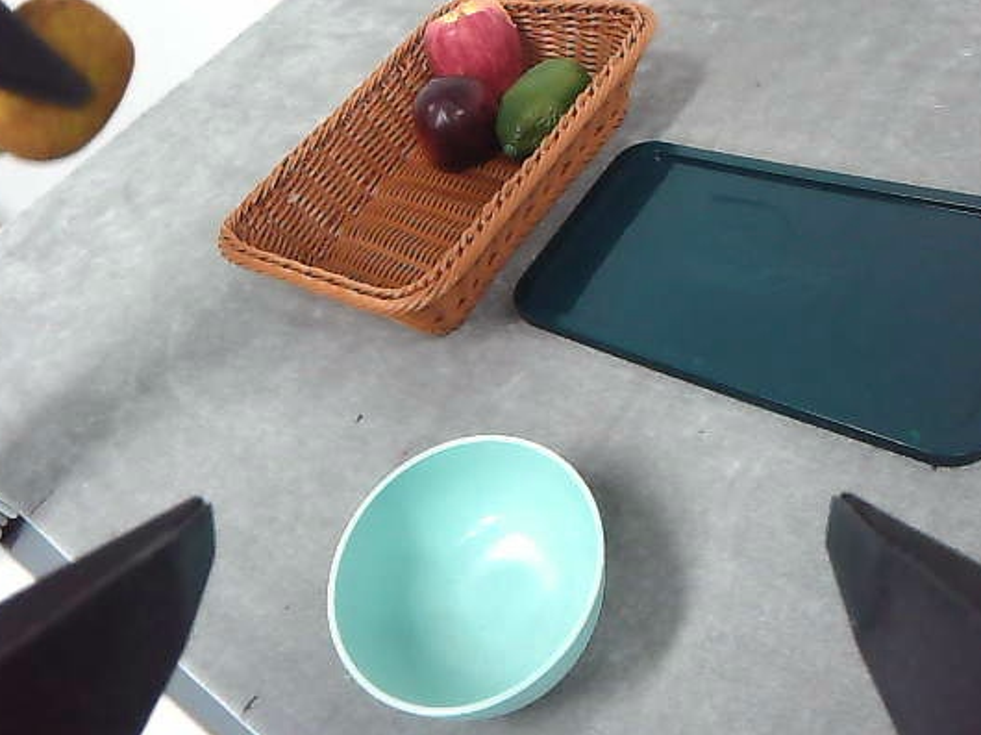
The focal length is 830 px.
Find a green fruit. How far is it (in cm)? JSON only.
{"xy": [543, 102], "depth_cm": 53.4}
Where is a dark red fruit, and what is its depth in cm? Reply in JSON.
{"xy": [454, 119], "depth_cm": 55.2}
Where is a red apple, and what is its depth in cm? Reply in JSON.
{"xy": [472, 36], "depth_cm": 58.2}
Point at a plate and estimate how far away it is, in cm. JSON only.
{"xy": [802, 297], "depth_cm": 44.3}
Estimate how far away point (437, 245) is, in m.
0.549
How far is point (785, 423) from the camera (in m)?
0.403
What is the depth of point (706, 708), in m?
0.333
